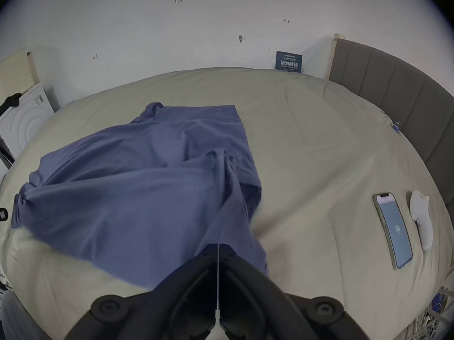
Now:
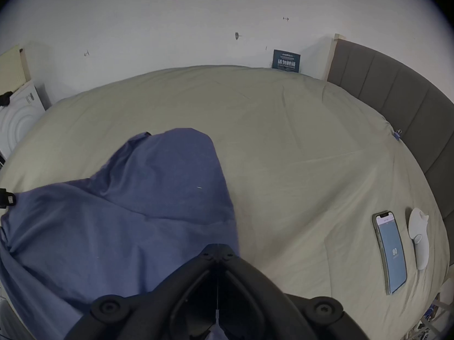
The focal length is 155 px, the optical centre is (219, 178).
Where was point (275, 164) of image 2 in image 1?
[279, 149]
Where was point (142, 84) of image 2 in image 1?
[153, 86]
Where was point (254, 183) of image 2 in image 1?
[260, 163]
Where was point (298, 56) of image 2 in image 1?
[300, 56]
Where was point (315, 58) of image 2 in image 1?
[317, 58]
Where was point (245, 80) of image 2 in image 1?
[249, 80]
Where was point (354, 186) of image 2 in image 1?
[353, 168]
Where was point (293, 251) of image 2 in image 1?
[298, 220]
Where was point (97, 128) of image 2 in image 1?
[113, 123]
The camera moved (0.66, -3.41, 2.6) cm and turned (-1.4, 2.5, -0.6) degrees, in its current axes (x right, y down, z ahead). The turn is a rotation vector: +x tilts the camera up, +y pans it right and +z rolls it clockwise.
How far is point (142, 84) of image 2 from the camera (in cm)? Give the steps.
In image 1: (153, 86)
Lens distortion: too large to triangulate
Depth by eye ≈ 50.3 cm
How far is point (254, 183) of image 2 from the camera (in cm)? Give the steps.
In image 1: (260, 163)
Lens distortion: small
With the camera's turn undone = (260, 163) rotated by (1.4, -2.5, 0.6) degrees = (253, 160)
Shift in y = 160 − 183 = -23 px
Pixels from centre = 160 − 178 = -18 px
Depth = (focal length × move down − pixels from centre × move ahead) / shift = (155 × (-3.41) − (-18) × 2.6) / (-23) = (-528.55 − (-46.8)) / (-23) = -481.75 / (-23) = 20.9 cm
